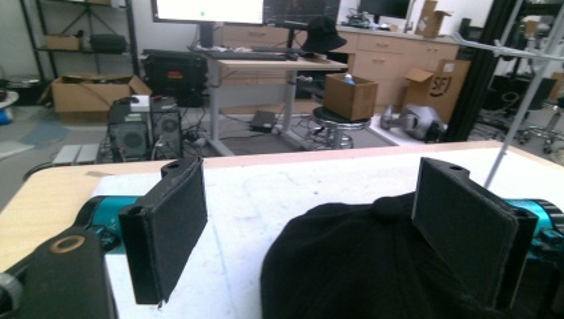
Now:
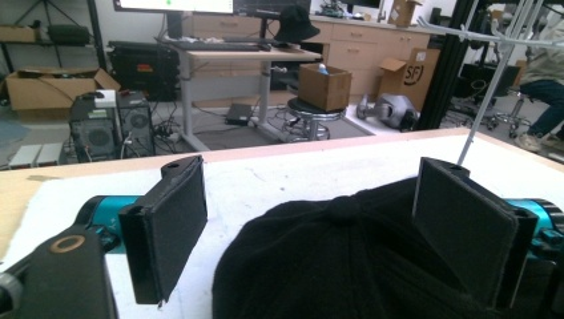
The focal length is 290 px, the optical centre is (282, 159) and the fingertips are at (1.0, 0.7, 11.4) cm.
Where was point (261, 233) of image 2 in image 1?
[308, 228]
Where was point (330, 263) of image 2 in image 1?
[377, 255]
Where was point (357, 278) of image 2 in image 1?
[402, 269]
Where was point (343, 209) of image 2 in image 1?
[388, 208]
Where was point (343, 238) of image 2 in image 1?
[388, 234]
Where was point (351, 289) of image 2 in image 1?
[396, 277]
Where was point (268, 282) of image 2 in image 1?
[319, 270]
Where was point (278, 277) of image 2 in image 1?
[329, 265]
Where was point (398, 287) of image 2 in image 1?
[439, 280]
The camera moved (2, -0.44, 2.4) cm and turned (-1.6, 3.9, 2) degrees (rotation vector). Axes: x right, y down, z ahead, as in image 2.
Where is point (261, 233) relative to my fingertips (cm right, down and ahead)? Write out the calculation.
Same point in image 1: (308, 228)
Lens distortion: small
Corrected for the turn = (308, 228) rotated by (1.6, -3.9, -2) degrees = (290, 219)
Parallax in x = 290 - 261 = 29 px
Pixels from centre = 290 - 282 = 8 px
Depth = (focal length * move right - pixels from centre * move ahead) / parallax = (290 * 2 - 8 * 2.4) / 29 = (580 - 19.2) / 29 = 560.8 / 29 = 19.3 cm
Right of the camera = (x - centre x) * depth / focal length = (261 - 282) * 19.3 / 290 = -1.4 cm
Down from the camera = (y - centre y) * depth / focal length = (233 - 159) * 19.3 / 290 = 4.9 cm
Offset = (right, down, depth) - fingertips = (-1.4, 4.9, 19.3) - (1.0, 0.7, 11.4) = (-2.4, 4.2, 7.9) cm
Is that point where the fingertips would close? no
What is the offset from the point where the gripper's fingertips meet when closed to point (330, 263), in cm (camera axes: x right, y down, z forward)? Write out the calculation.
Same point in image 1: (377, 255)
Lens distortion: small
Corrected for the turn = (377, 255) rotated by (1.6, -3.9, -2) degrees = (358, 241)
Parallax in x = 358 - 330 = 28 px
Pixels from centre = 358 - 282 = 76 px
Depth = (focal length * move right - pixels from centre * move ahead) / parallax = (290 * 2 - 76 * 2.4) / 28 = (580 - 182.4) / 28 = 397.6 / 28 = 14.2 cm
Right of the camera = (x - centre x) * depth / focal length = (330 - 282) * 14.2 / 290 = 2.4 cm
Down from the camera = (y - centre y) * depth / focal length = (263 - 159) * 14.2 / 290 = 5.1 cm
Offset = (right, down, depth) - fingertips = (2.4, 5.1, 14.2) - (1.0, 0.7, 11.4) = (1.4, 4.4, 2.8) cm
Is that point where the fingertips would close? no
